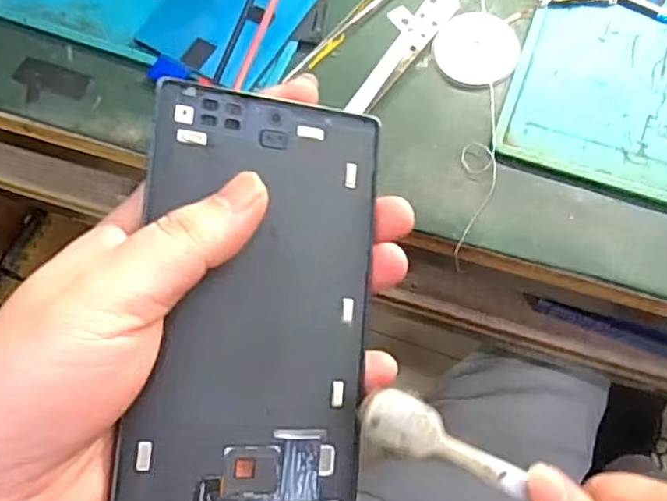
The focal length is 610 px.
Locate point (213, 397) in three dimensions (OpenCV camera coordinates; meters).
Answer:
(-0.037, 0.046, 0.198)

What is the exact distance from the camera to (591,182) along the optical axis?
0.930 feet

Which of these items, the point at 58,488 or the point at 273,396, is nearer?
the point at 58,488

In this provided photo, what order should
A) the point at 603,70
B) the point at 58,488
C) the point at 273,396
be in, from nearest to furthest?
the point at 58,488 → the point at 273,396 → the point at 603,70

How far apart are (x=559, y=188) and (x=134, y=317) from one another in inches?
8.05

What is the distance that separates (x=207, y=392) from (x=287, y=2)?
0.223m

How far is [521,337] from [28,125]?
0.331 metres

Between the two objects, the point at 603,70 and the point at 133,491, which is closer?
the point at 133,491

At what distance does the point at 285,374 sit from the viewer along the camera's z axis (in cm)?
20.5

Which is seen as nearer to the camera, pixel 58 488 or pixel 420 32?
pixel 58 488

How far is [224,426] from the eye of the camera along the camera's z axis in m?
0.198

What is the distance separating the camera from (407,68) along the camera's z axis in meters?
0.318

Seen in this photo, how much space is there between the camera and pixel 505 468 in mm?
202

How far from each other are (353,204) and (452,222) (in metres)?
0.085

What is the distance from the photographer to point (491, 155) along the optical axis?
0.291 m

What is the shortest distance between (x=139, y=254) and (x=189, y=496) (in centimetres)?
7.7

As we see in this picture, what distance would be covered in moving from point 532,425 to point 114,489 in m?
0.370

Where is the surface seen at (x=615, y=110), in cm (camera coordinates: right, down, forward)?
(14.3, -7.1, 29.4)

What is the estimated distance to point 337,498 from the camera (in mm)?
206

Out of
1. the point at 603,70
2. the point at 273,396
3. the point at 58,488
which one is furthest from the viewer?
the point at 603,70

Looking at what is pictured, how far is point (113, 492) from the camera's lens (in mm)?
187

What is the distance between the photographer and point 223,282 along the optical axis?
20.1 cm

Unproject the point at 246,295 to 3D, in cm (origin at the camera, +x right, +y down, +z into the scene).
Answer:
(-2.7, 1.5, 20.3)
